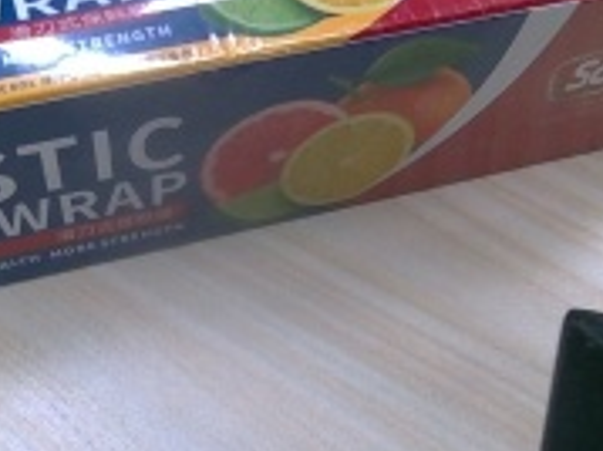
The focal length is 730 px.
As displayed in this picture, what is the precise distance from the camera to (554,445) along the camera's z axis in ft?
0.332

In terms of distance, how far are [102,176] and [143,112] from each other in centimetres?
1.7

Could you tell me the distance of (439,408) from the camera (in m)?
0.157

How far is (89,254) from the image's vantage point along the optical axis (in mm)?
161

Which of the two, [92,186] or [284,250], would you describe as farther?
[284,250]

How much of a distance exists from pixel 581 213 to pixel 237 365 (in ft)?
0.315

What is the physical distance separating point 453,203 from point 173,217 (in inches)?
2.81

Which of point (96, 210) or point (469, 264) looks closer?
point (96, 210)

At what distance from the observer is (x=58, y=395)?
0.475ft

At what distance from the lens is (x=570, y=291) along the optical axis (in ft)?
0.595

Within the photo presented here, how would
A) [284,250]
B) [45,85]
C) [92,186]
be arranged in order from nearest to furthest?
1. [45,85]
2. [92,186]
3. [284,250]

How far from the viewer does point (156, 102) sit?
13.6 centimetres

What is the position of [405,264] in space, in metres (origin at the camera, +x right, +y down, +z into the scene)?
(0.023, 0.009, 0.179)

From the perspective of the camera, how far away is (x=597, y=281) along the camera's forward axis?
184 millimetres

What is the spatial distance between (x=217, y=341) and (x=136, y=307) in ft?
0.066

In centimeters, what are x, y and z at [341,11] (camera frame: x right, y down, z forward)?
(0.7, -4.0, 14.7)

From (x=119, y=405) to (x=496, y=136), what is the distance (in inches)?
4.27

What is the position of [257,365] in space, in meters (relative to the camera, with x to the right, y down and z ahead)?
(-0.010, 0.030, 0.157)

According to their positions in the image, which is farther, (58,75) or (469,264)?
(469,264)

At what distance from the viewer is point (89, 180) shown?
0.144 m

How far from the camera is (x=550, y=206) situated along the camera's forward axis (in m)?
0.197

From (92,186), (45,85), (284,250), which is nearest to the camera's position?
(45,85)

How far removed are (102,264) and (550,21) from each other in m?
0.107
